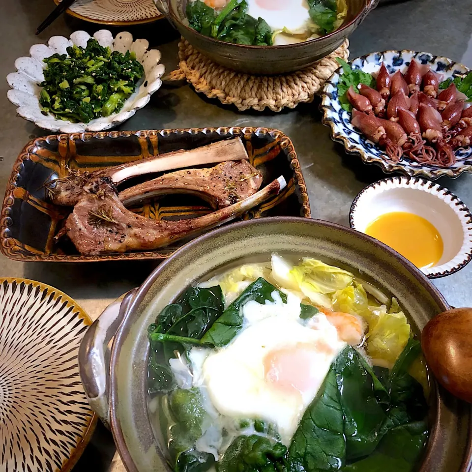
Operator: Check the length of the white scalloped bowl at 59,44.
Robot: 150 mm
Operator: Am I right that the poached egg at 270,365 is wider than 210 mm?
Robot: no
